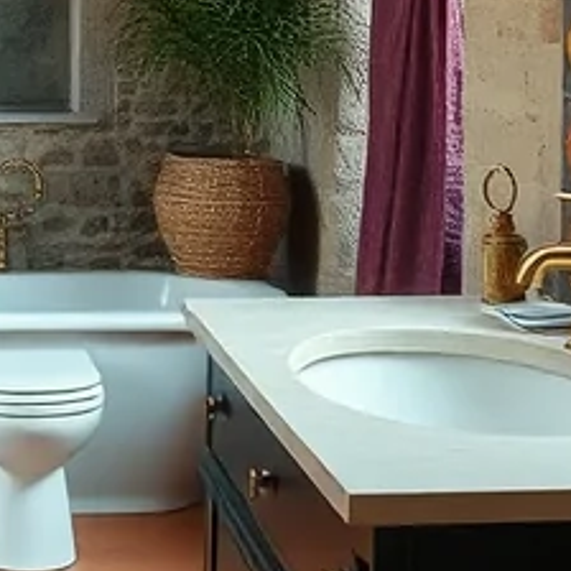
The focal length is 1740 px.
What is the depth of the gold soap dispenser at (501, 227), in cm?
262.7
